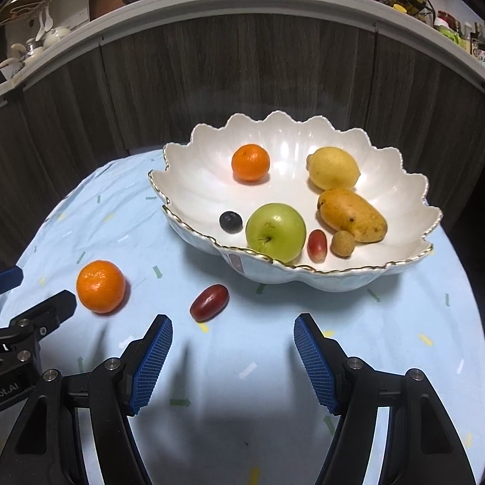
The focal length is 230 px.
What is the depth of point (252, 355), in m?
0.150
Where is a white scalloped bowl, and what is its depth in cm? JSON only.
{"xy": [191, 179], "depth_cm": 24.1}
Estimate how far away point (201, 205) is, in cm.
23.3
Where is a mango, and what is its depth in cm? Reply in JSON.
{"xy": [352, 215], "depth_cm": 18.4}
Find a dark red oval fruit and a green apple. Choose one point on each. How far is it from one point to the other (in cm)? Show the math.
Dark red oval fruit: at (209, 302), depth ≈ 16.6 cm
Green apple: at (275, 231), depth ≈ 16.4 cm
Gap in the image plane ≈ 7.1 cm
Depth gap = 16.6 - 16.4 = 0.2 cm
Total distance = sqrt(gap in the image plane^2 + depth gap^2) = sqrt(7.1^2 + 0.2^2) = 7.1 cm
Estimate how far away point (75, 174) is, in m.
0.589
